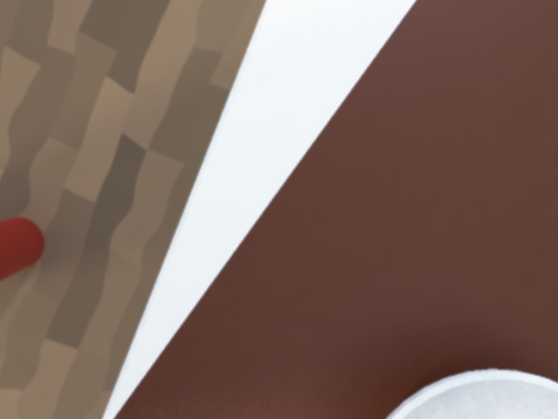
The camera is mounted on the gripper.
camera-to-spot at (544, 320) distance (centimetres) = 28.6
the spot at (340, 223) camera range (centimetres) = 27.7
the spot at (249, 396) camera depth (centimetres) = 28.1
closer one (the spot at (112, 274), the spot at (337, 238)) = spot at (337, 238)
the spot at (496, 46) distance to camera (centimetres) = 27.5
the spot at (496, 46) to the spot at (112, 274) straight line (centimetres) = 94.1
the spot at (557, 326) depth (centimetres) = 28.6
